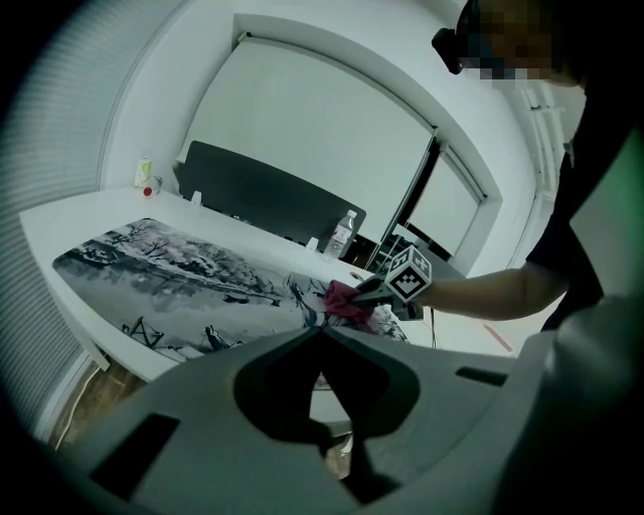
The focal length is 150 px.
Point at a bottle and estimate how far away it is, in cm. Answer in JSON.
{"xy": [343, 233], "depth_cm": 57.2}
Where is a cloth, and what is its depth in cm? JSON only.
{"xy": [341, 300], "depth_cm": 36.0}
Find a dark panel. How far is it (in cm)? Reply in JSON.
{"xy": [262, 195], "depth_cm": 55.5}
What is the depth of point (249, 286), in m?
0.295
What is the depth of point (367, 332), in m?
0.326
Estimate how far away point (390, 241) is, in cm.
99.7
